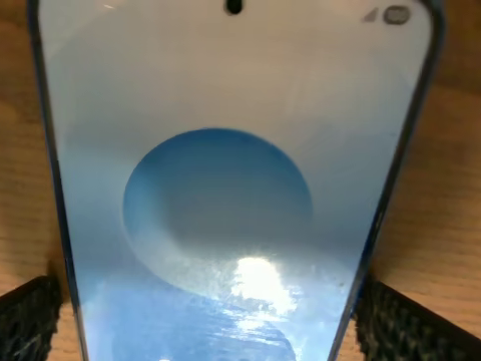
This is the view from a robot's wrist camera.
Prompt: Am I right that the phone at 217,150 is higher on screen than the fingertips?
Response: Yes.

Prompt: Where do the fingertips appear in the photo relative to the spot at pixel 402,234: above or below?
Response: The fingertips appear below the spot at pixel 402,234 in the photo.

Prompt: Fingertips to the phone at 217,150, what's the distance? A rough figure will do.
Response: Close to 2 in.

